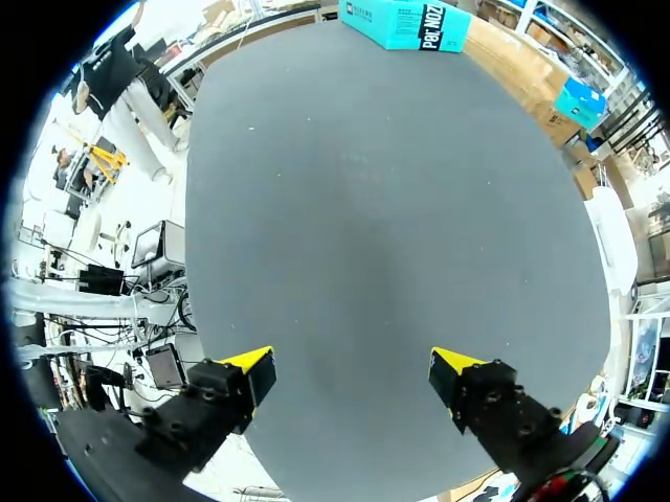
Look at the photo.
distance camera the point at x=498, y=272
About 220 mm.

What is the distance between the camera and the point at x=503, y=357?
About 203 mm from the camera.

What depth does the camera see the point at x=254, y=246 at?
242 mm.

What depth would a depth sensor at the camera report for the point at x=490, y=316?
213 mm from the camera.

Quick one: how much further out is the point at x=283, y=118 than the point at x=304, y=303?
Close to 46 mm.

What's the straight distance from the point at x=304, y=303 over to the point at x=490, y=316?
My estimate is 213 mm.

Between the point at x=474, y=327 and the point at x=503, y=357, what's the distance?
Around 63 mm, point to point.

